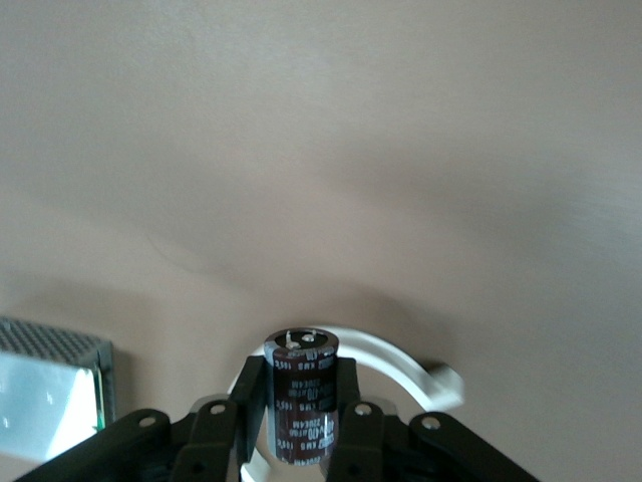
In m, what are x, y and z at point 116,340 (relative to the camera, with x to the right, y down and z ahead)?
(-0.165, 0.076, 0.308)

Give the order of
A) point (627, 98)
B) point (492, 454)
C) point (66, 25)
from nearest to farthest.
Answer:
point (492, 454), point (627, 98), point (66, 25)

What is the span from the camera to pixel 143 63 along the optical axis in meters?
0.240

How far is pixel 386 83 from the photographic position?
22.3 cm

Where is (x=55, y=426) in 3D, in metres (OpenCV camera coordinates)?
(-0.205, 0.138, 0.295)

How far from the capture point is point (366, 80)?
224 mm

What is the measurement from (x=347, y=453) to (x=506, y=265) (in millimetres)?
191

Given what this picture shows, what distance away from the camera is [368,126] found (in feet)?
0.758

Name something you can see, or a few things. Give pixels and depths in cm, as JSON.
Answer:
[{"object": "capacitor", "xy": [304, 401], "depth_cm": 14.0}]

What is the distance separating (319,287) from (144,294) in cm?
13.4

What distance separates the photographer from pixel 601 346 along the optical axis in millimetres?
250

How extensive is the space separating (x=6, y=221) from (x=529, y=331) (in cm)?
38.3

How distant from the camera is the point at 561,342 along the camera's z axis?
25.3 centimetres

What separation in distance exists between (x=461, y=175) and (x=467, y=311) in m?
0.090

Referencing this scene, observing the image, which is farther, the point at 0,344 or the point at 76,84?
the point at 0,344

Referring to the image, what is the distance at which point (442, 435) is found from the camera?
0.104 m

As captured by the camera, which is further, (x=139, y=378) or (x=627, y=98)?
(x=139, y=378)

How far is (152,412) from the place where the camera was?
0.368 ft
